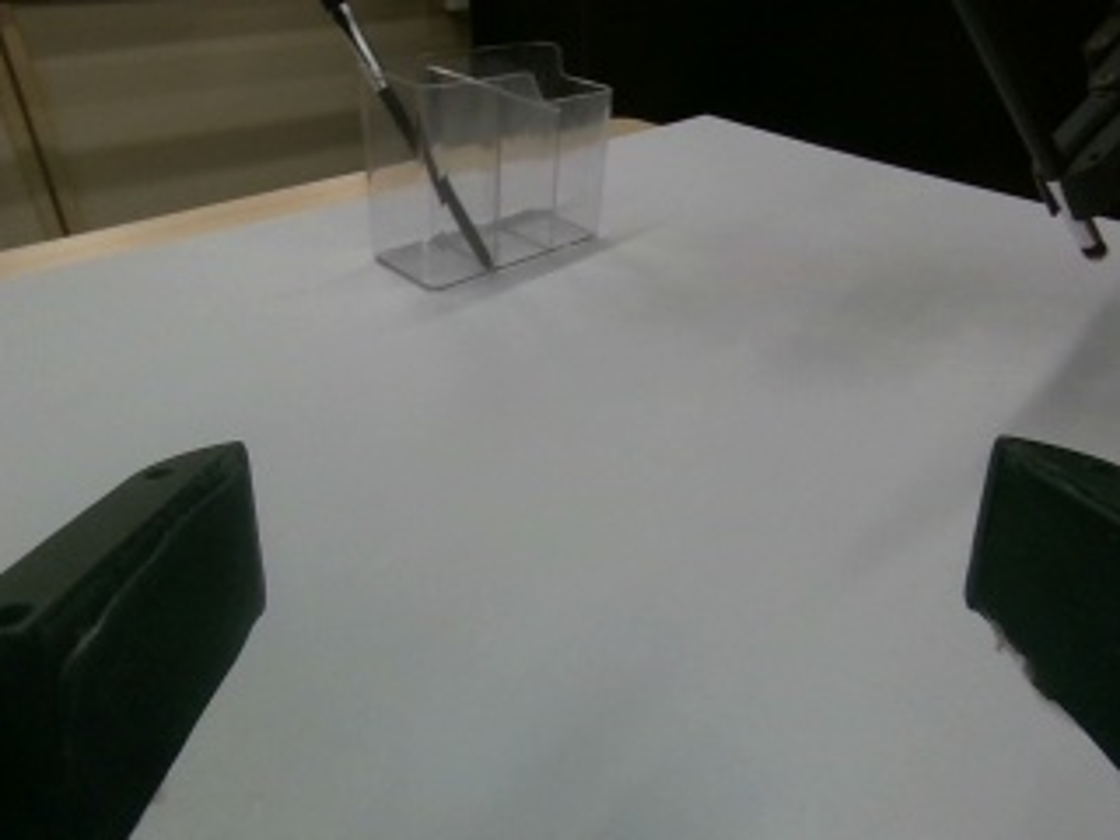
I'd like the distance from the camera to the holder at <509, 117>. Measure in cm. 36.9 cm.
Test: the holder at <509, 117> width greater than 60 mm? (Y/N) Y.
